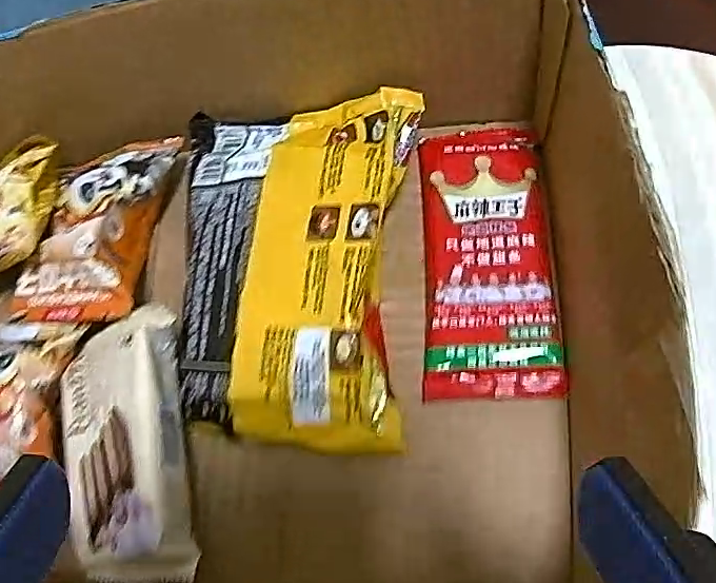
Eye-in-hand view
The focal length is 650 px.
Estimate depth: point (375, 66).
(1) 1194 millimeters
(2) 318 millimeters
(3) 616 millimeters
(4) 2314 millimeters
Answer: (2) 318 millimeters
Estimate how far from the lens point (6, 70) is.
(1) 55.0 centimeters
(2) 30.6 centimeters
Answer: (2) 30.6 centimeters
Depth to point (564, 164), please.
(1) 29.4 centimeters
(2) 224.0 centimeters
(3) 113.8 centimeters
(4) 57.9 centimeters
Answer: (1) 29.4 centimeters
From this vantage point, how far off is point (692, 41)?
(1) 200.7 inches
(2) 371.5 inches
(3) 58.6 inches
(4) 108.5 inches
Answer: (3) 58.6 inches
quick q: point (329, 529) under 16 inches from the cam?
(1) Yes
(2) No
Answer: (1) Yes
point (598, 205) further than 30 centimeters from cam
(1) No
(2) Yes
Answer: (1) No
